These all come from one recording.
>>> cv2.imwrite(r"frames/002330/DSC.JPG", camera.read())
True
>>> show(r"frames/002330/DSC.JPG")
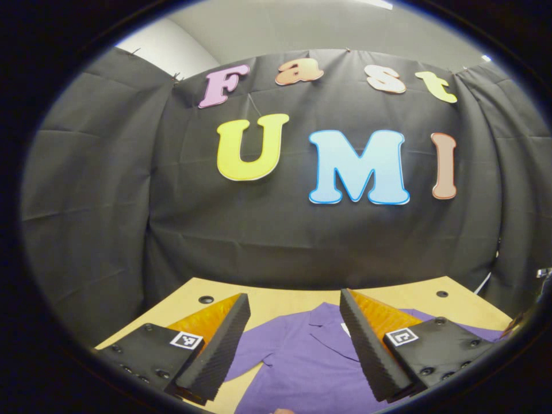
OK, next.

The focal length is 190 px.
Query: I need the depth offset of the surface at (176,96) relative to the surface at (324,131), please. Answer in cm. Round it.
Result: 41 cm
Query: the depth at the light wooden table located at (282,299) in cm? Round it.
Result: 59 cm
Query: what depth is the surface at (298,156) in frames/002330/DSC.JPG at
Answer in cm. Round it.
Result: 72 cm
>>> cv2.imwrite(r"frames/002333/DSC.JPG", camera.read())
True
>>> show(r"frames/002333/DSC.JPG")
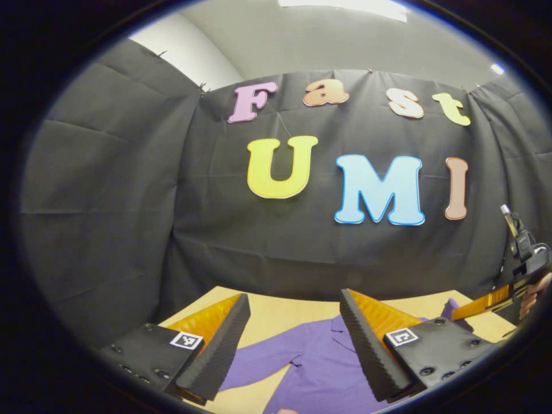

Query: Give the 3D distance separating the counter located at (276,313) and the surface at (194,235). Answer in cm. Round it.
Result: 71 cm
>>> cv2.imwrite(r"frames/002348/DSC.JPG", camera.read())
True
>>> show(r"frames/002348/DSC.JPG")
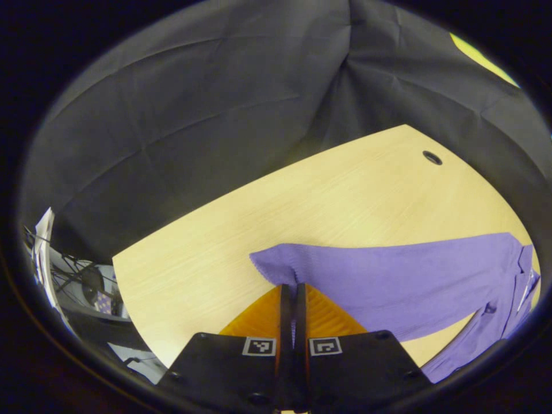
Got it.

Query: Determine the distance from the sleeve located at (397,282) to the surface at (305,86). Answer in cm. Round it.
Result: 84 cm
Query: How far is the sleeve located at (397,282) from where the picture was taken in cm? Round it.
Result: 15 cm
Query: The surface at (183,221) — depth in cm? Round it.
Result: 24 cm
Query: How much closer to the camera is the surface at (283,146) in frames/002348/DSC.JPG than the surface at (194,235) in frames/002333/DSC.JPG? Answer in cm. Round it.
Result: 23 cm
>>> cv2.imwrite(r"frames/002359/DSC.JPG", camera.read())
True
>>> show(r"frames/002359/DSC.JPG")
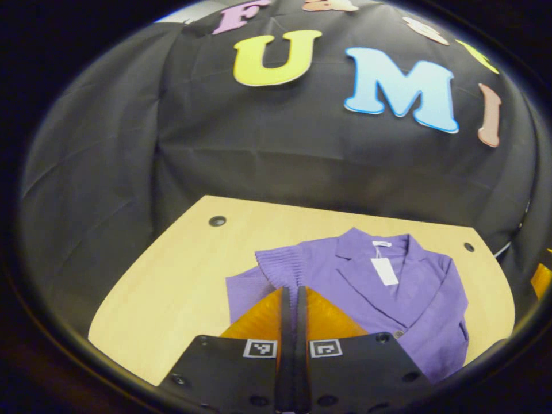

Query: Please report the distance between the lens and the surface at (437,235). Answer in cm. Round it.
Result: 47 cm
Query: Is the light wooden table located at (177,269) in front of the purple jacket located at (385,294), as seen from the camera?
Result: no
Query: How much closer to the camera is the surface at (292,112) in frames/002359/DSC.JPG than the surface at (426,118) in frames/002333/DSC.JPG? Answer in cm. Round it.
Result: 9 cm
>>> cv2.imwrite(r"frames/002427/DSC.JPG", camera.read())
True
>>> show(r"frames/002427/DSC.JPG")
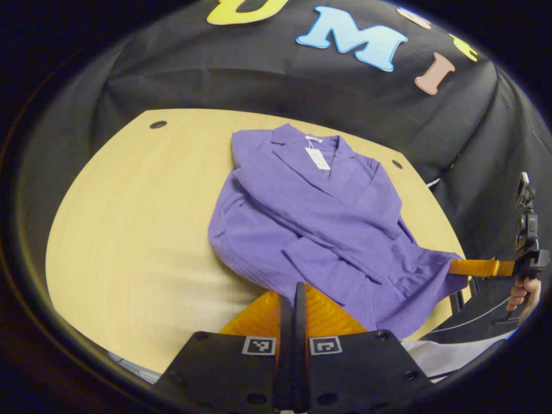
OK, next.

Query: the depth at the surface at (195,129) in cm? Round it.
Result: 49 cm
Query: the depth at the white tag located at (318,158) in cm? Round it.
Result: 50 cm
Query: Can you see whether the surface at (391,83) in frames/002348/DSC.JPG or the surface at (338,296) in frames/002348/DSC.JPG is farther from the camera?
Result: the surface at (391,83) in frames/002348/DSC.JPG
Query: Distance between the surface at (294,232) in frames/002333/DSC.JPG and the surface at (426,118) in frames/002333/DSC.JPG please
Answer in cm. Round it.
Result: 102 cm
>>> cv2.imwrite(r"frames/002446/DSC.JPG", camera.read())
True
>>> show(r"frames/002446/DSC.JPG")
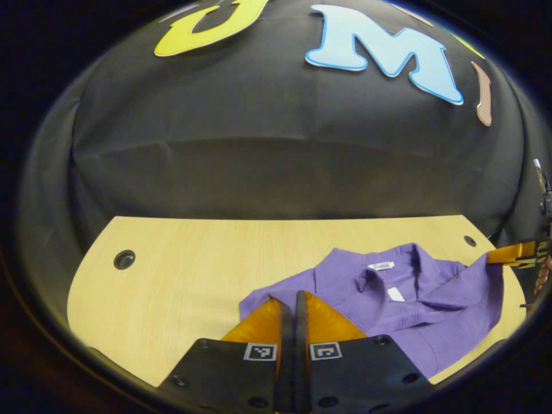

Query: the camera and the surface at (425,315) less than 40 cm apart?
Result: yes
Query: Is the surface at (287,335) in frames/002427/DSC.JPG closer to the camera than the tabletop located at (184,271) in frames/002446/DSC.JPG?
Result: yes
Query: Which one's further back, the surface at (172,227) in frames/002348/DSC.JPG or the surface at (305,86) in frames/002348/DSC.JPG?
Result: the surface at (305,86) in frames/002348/DSC.JPG
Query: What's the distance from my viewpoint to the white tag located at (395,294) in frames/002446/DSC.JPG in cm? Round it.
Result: 23 cm
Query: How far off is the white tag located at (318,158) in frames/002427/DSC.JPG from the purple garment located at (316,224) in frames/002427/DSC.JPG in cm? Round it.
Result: 28 cm
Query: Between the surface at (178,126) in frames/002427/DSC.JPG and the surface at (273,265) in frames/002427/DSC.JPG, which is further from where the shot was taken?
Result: the surface at (178,126) in frames/002427/DSC.JPG
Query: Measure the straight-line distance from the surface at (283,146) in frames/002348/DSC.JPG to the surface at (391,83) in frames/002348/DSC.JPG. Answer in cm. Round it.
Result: 61 cm
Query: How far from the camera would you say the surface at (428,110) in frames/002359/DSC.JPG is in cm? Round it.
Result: 35 cm
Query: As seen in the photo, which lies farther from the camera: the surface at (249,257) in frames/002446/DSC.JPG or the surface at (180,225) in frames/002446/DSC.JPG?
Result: the surface at (180,225) in frames/002446/DSC.JPG
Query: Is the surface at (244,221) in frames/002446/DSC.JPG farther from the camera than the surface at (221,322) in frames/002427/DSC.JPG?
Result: yes
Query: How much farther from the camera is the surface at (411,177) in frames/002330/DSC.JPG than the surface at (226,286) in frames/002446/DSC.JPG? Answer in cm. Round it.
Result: 32 cm
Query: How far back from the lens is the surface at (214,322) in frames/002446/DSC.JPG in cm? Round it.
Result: 20 cm
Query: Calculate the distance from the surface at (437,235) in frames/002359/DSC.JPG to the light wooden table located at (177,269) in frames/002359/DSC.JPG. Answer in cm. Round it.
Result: 85 cm
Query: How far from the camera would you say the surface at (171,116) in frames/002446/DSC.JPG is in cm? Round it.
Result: 31 cm
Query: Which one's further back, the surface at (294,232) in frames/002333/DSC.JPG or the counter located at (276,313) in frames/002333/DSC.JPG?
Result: the surface at (294,232) in frames/002333/DSC.JPG
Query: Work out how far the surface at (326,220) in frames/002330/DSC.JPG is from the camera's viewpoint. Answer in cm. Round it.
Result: 66 cm
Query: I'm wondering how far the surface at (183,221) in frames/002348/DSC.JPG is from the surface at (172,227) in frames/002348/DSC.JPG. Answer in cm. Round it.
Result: 2 cm
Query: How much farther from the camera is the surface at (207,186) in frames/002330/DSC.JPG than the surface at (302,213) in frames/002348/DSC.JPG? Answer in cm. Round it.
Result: 63 cm
